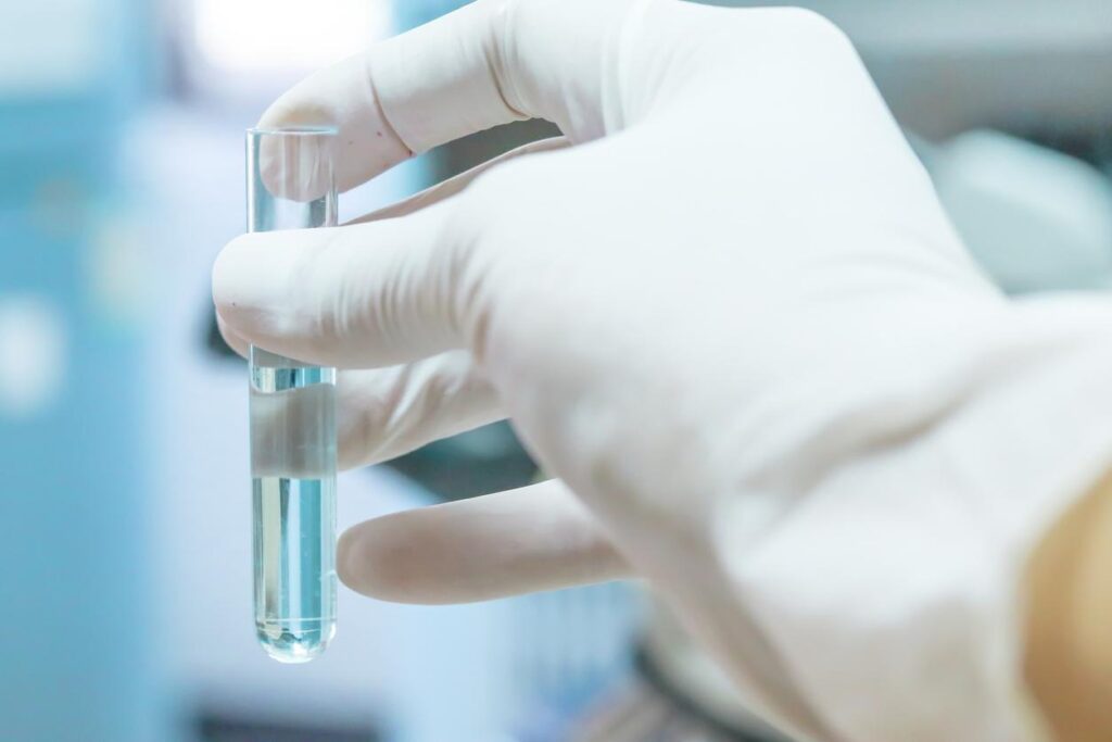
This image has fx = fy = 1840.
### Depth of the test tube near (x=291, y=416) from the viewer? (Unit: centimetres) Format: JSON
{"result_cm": 25.9}

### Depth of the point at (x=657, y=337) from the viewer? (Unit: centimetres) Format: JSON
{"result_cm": 21.5}

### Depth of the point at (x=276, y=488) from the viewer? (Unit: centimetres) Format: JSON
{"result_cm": 25.9}

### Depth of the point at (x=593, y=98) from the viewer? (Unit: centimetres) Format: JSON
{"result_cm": 26.5}

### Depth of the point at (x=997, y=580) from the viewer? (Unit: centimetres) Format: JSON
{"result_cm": 19.7}

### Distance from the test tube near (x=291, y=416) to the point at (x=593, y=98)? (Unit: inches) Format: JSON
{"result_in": 2.5}

